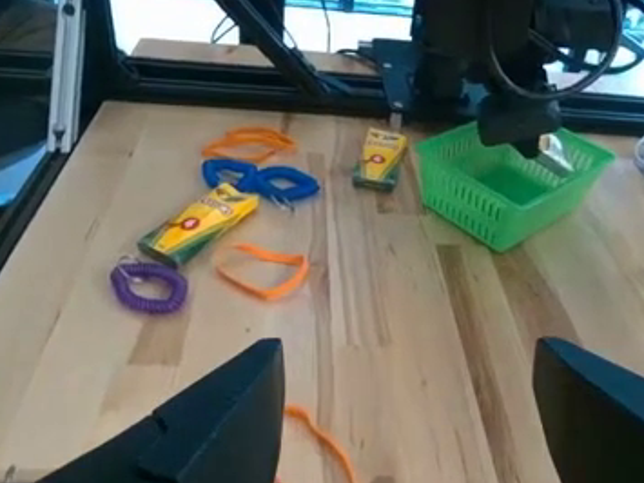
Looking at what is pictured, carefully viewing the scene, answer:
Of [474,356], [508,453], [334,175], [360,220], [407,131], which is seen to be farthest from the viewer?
[407,131]

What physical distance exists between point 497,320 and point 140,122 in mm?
399

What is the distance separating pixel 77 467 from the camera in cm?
6.3

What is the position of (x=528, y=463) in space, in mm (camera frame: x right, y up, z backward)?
(117, -126, -320)

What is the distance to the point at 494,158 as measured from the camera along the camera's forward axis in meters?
0.555

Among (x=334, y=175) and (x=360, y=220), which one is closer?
(x=360, y=220)

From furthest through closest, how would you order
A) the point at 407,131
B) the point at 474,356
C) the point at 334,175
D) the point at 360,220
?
the point at 407,131, the point at 334,175, the point at 360,220, the point at 474,356

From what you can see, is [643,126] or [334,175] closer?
[334,175]

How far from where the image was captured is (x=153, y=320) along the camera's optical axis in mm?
390

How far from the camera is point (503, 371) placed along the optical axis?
0.373 metres

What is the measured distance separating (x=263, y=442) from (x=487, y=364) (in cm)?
31.7

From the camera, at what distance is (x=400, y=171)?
56.1cm

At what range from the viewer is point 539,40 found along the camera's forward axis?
403 millimetres

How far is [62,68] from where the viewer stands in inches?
21.91

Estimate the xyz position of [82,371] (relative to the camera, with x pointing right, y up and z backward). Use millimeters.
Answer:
(-140, -77, -355)

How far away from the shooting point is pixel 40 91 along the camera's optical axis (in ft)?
2.079

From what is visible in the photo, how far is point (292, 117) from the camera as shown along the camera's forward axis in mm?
636

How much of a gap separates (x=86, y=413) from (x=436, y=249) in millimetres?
276

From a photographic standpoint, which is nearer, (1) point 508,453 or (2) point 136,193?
(1) point 508,453

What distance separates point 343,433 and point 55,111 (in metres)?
0.405

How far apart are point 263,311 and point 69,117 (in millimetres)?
292

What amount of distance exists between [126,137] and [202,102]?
0.098 meters

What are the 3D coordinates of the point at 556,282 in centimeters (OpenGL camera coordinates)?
(18.4, -3.2, -44.8)
